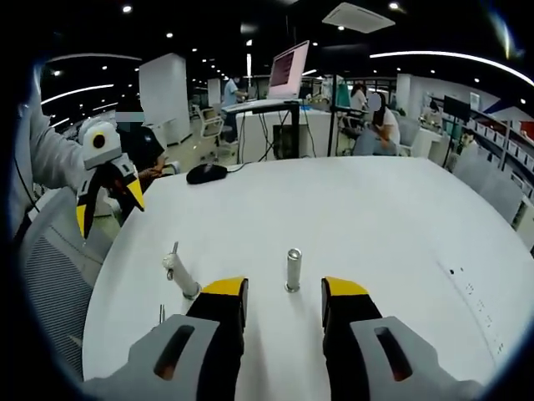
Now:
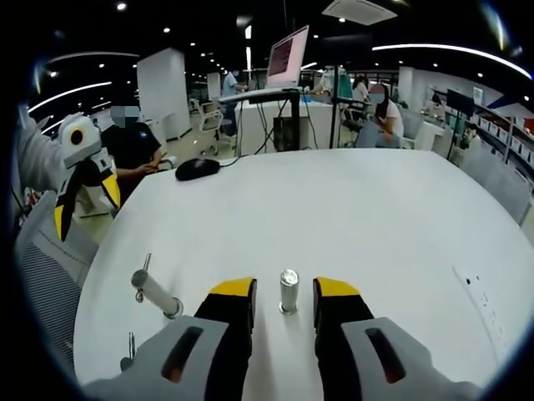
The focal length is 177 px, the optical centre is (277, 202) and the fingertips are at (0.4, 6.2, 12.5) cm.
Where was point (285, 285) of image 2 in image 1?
[291, 260]
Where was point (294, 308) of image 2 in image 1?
[297, 286]
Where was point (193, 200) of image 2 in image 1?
[204, 202]
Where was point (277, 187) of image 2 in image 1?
[280, 192]
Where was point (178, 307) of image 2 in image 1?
[197, 290]
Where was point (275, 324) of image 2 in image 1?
[277, 307]
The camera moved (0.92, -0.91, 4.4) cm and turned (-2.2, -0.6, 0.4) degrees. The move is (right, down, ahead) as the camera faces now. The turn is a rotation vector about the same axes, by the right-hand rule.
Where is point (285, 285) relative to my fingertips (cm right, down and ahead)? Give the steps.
Match in image 1: (291, 260)
Lens distortion: too large to triangulate
Estimated depth ≈ 11.2 cm
Right of the camera ≈ 0.5 cm
Down from the camera ≈ 5.7 cm
Offset = (right, down, depth) - fingertips = (0.5, 5.7, 11.2) - (0.4, 6.2, 12.5) = (0.1, -0.5, -1.3) cm
Between the fingers? yes
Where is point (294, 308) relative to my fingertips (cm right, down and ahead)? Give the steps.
Match in image 1: (297, 286)
Lens distortion: too large to triangulate
Estimated depth ≈ 14.0 cm
Right of the camera ≈ 1.5 cm
Down from the camera ≈ 9.6 cm
Offset = (right, down, depth) - fingertips = (1.5, 9.6, 14.0) - (0.4, 6.2, 12.5) = (1.1, 3.4, 1.5) cm
Between the fingers? no
